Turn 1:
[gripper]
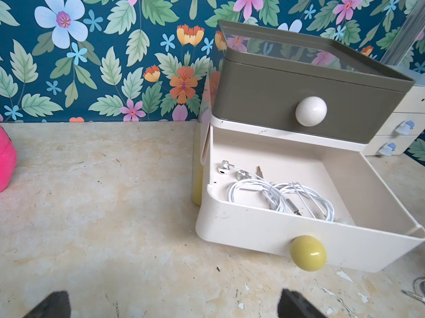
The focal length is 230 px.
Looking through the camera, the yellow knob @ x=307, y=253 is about 203 millimetres away.
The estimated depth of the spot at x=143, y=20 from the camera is 456 millimetres.
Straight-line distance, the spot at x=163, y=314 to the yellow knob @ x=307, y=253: 159 millimetres.
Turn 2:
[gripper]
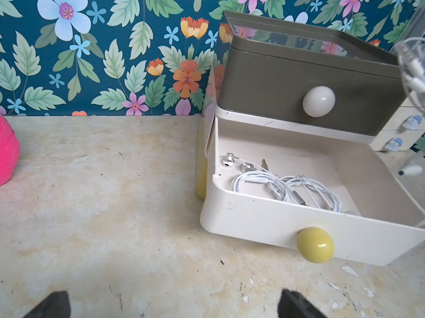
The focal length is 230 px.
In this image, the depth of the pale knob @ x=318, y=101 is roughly 251 millimetres.
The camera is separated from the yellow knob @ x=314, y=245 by 201 millimetres.
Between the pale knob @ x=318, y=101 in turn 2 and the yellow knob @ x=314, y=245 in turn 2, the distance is 133 millimetres.
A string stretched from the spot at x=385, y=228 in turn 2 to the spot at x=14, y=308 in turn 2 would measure 349 millimetres.
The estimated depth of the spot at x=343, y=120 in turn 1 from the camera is 279 millimetres.
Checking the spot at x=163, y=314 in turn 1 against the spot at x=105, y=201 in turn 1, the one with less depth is the spot at x=163, y=314 in turn 1.
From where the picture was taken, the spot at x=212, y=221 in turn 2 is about 220 millimetres away.
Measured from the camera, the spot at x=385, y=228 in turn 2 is 211 millimetres away.
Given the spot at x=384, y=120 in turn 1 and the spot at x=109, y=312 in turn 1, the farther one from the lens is the spot at x=384, y=120 in turn 1.
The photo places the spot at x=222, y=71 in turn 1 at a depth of 254 millimetres.
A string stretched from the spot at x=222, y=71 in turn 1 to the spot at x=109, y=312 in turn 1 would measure 270 millimetres.
